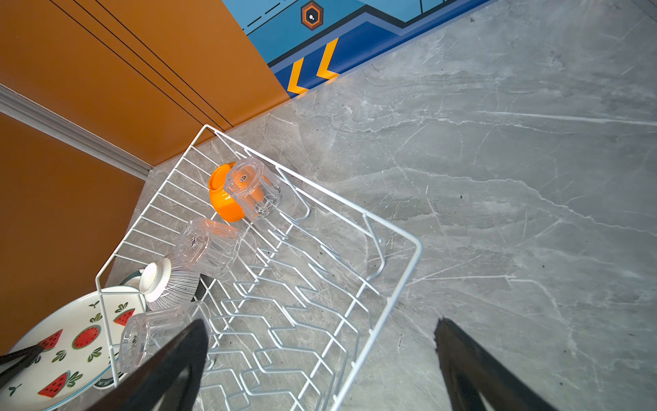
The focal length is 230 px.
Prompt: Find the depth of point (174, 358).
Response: 75 millimetres

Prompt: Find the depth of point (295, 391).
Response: 291 millimetres

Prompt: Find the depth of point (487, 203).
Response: 274 millimetres

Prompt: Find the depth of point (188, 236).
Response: 341 millimetres

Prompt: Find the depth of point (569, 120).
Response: 268 millimetres

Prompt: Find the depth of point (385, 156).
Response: 368 millimetres

